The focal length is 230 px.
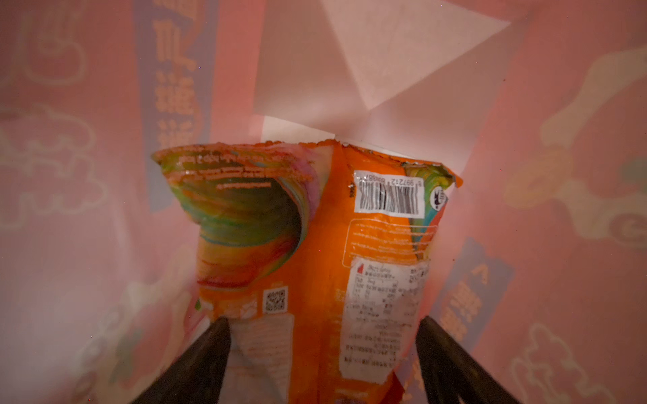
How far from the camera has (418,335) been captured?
94 millimetres

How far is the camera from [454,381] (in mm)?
70

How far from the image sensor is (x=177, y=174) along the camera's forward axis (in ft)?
0.241

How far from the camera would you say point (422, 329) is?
9.0 cm

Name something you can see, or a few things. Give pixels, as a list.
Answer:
- orange packet (314,245)
